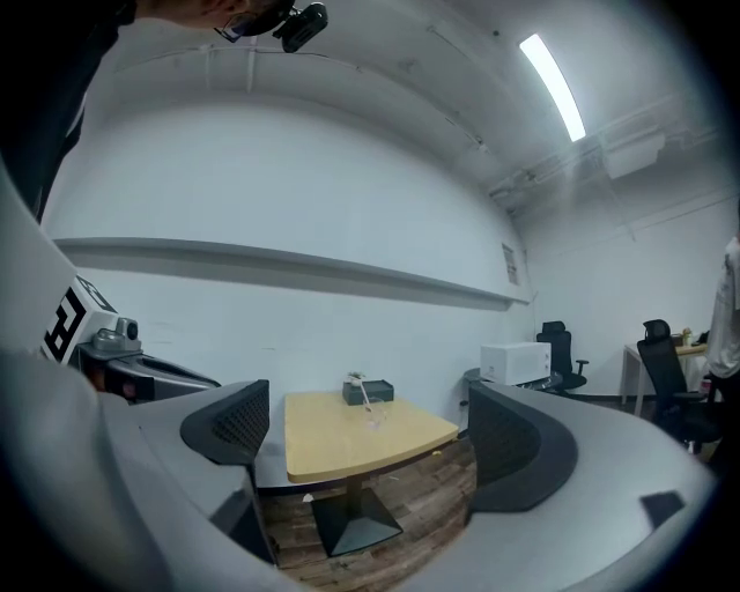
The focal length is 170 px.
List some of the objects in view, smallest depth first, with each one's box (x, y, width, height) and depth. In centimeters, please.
clear plastic cup: [363, 398, 24, 32], 75.9 cm
dark green box: [342, 380, 52, 26], 83.6 cm
white microwave: [480, 342, 72, 43], 85.9 cm

